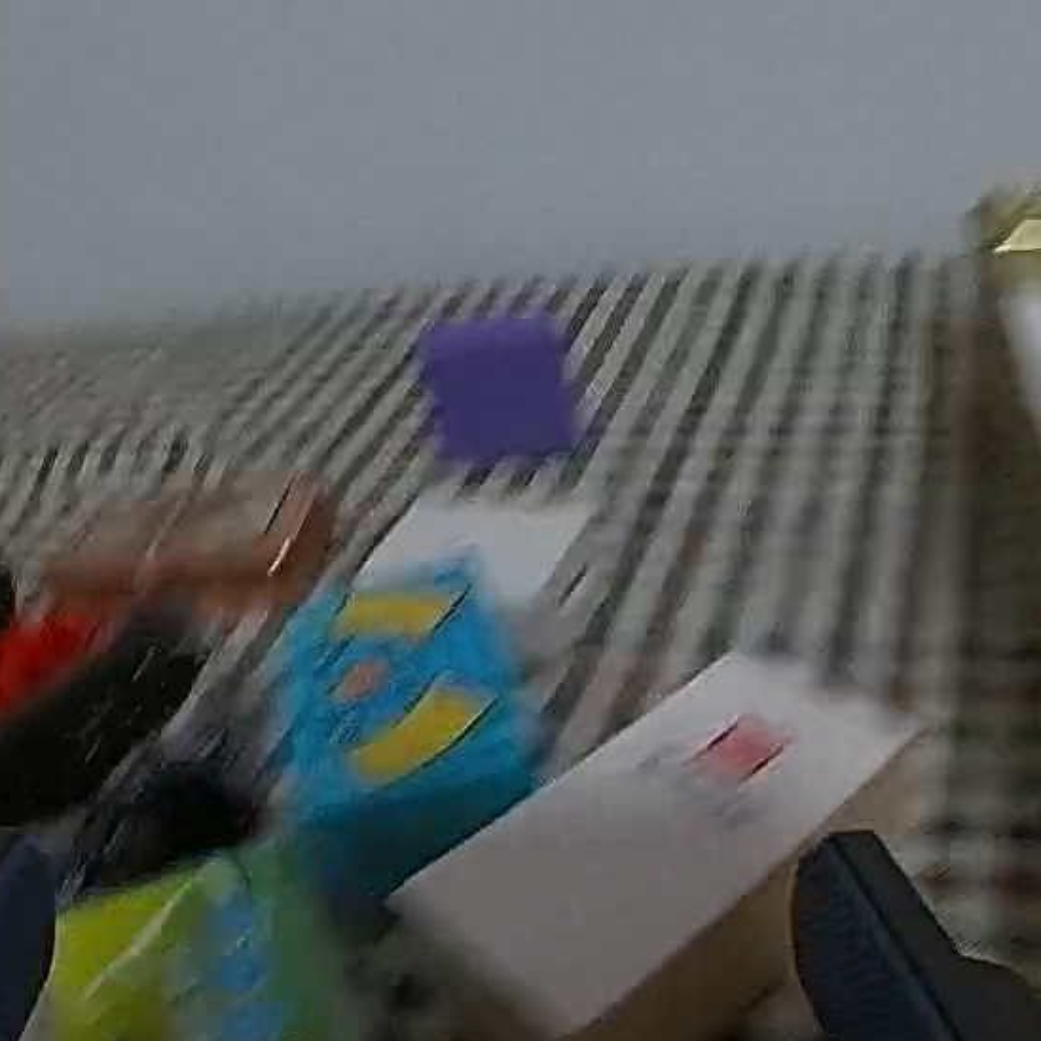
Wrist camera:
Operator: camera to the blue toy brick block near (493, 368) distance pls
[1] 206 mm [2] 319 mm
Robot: [2]
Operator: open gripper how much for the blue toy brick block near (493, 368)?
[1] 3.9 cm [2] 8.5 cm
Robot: [1]
